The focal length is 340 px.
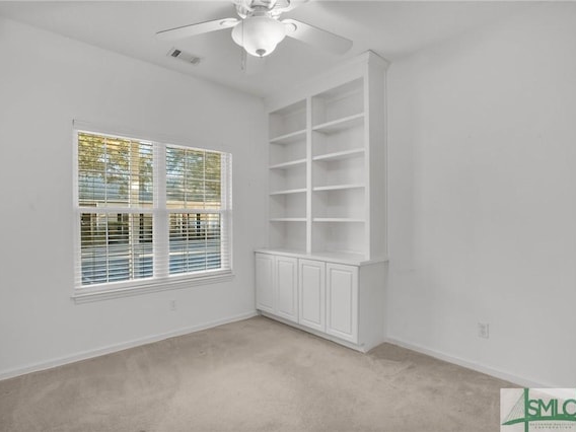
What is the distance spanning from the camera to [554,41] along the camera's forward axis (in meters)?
2.43

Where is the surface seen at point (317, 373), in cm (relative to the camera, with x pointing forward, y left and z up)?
(270, -24, -125)

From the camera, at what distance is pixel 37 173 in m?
2.70

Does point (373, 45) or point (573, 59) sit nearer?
point (573, 59)

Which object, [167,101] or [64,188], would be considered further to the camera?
[167,101]

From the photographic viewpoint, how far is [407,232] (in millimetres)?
3261

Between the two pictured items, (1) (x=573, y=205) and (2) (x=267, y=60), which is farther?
(2) (x=267, y=60)

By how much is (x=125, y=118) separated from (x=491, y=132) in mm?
3187

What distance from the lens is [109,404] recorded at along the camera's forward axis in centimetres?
223

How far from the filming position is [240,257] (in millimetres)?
4112

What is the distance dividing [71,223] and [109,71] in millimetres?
1418

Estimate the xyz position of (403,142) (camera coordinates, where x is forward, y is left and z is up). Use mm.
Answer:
(3288, -1103, 706)

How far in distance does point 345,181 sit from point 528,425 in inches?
98.1

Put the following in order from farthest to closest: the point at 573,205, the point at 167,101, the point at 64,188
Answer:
the point at 167,101 → the point at 64,188 → the point at 573,205

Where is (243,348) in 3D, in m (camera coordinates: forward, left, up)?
(3.20, 0.42, -1.25)

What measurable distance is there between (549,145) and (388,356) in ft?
6.81

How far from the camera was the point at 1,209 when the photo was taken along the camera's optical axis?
254 centimetres

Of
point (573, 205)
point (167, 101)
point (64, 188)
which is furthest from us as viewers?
point (167, 101)

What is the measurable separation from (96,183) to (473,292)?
3.39 metres

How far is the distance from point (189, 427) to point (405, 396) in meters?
1.44

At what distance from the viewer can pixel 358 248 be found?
3.64 metres

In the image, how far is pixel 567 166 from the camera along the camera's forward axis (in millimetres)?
2378

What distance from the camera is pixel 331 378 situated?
103 inches
